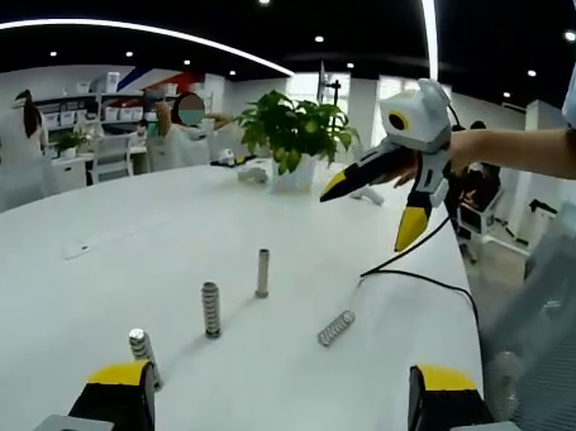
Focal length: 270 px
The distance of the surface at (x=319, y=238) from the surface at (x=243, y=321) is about 27.0 cm.
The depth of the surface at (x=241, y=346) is 22.0 cm.
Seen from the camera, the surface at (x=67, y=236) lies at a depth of 39.6 cm.
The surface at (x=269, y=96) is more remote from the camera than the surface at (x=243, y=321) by 56.6 cm.
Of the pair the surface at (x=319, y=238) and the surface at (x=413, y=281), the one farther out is the surface at (x=319, y=238).
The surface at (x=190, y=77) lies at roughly 563.8 cm from the camera.
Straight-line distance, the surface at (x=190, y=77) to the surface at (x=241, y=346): 688.5 cm.
